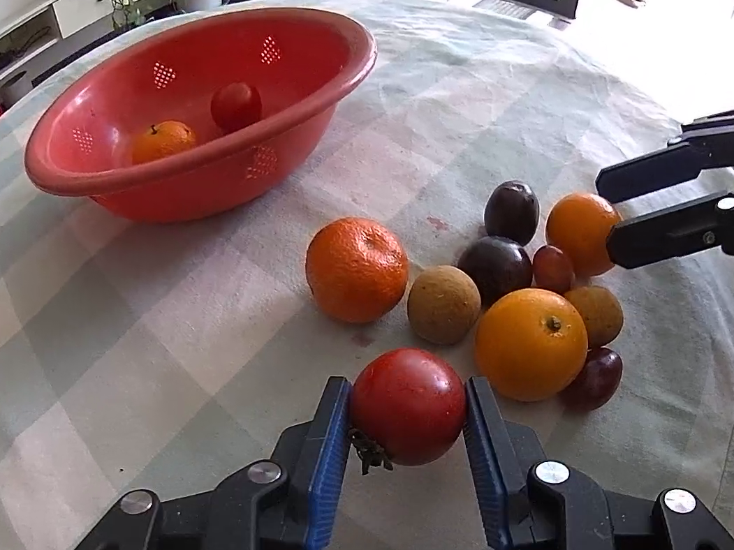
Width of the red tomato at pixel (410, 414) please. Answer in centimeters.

Around 3.0 centimeters across.

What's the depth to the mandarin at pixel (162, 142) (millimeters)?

It's roughly 192 millimeters from the lens.

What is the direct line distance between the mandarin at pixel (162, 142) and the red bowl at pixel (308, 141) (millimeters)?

Roughly 82 millimeters in a straight line.

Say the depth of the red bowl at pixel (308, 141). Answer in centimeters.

Approximately 19.1 centimeters.

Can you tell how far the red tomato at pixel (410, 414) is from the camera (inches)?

I'd estimate 3.9 inches.

